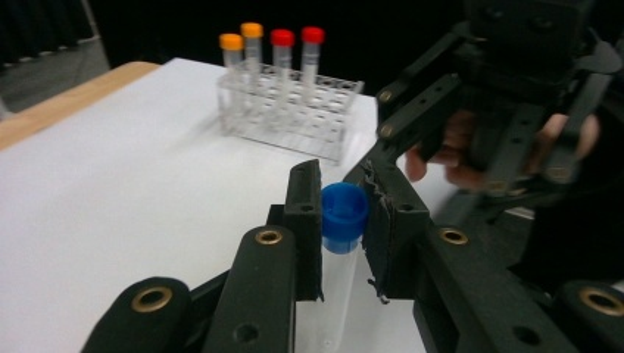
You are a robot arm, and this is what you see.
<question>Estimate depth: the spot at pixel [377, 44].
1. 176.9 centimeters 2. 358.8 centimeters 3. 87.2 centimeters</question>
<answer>3. 87.2 centimeters</answer>
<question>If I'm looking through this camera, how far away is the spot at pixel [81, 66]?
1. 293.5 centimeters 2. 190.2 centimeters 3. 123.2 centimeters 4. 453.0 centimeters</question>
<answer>2. 190.2 centimeters</answer>
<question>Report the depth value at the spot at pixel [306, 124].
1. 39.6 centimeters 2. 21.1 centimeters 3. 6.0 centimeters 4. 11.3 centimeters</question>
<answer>1. 39.6 centimeters</answer>
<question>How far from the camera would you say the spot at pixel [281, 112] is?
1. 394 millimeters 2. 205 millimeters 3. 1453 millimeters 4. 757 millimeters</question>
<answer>1. 394 millimeters</answer>
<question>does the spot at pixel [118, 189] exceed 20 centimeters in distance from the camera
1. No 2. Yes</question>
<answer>2. Yes</answer>
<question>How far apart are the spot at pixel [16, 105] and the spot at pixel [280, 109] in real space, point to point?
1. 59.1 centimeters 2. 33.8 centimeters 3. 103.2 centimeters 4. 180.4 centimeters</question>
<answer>4. 180.4 centimeters</answer>
